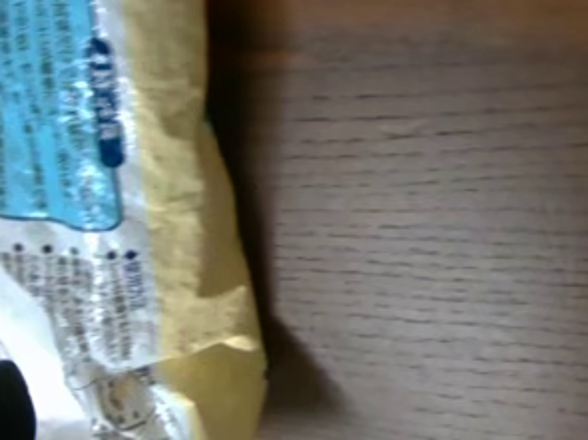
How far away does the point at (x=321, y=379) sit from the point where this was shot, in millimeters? Somewhere near 208 millimeters.
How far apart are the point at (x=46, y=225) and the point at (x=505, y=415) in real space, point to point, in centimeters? Approximately 14 centimeters.
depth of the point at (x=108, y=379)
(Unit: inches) 7 inches from the camera.
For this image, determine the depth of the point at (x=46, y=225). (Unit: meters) 0.15 meters from the camera.
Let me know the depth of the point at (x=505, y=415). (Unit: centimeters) 19 centimeters or so.
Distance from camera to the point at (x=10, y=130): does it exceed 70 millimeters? yes
